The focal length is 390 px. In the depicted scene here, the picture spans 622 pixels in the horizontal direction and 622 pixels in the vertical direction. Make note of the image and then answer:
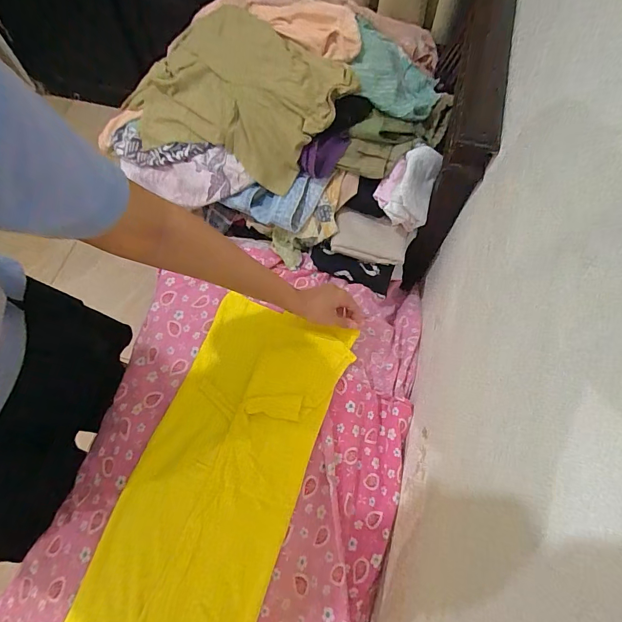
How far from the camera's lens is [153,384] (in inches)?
24.17

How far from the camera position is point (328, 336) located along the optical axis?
2.028 ft

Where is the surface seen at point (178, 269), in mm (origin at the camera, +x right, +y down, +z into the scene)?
(-148, -47, 435)

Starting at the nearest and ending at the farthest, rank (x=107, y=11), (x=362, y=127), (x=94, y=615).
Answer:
1. (x=94, y=615)
2. (x=362, y=127)
3. (x=107, y=11)

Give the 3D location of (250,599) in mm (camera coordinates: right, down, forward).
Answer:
(-75, 352, 472)

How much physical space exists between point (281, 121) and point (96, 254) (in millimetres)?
850

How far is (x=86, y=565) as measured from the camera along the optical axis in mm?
507

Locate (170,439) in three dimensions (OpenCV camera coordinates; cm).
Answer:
(-20.6, 18.8, 56.5)

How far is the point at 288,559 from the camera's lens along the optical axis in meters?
0.510

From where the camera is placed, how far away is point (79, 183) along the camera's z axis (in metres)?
0.293

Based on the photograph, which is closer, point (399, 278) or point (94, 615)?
point (94, 615)

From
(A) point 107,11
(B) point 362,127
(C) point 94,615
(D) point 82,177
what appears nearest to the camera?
(D) point 82,177

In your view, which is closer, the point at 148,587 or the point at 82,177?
the point at 82,177

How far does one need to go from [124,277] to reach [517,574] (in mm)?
1295

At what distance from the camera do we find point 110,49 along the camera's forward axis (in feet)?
5.169

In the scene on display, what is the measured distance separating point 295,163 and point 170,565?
64.0 centimetres

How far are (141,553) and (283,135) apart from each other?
2.208 ft

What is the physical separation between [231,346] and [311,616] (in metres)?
0.380

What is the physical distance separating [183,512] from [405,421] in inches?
14.33

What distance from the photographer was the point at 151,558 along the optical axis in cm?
49.7

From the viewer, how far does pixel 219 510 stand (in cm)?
50.8

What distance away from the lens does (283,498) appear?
0.517 m

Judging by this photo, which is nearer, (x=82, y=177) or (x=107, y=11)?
(x=82, y=177)
